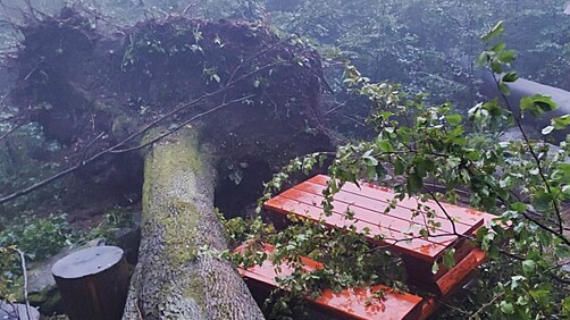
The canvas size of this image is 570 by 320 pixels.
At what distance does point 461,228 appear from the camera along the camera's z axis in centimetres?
369

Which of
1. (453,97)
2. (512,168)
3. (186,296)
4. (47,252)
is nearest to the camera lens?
(512,168)

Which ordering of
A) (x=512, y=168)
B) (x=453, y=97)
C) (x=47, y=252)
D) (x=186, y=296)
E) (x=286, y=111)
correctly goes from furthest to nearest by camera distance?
1. (x=453, y=97)
2. (x=286, y=111)
3. (x=47, y=252)
4. (x=186, y=296)
5. (x=512, y=168)

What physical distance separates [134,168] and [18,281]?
1.77 m

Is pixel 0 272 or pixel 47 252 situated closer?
pixel 0 272

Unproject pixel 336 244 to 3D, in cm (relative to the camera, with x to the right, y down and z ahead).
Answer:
(32, 52, 341)

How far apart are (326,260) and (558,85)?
21.1ft

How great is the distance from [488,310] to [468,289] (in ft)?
2.12

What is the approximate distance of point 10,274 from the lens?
4440 millimetres

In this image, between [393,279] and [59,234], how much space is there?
9.94 ft

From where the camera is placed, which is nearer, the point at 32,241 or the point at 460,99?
the point at 32,241

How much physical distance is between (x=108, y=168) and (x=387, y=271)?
3.55 metres

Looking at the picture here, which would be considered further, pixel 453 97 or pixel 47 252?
pixel 453 97

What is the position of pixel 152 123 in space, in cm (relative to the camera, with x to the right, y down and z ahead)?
(-136, -38, 577)

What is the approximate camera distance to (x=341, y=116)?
778cm

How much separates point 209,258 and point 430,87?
5.69 m

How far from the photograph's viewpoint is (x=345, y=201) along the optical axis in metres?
4.22

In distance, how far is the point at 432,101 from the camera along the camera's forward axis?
799 centimetres

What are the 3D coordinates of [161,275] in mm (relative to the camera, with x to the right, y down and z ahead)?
(-749, 702, 3417)

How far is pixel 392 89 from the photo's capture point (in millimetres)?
3365

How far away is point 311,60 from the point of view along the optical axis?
6.32m

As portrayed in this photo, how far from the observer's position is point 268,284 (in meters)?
3.66

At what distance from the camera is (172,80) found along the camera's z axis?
252 inches
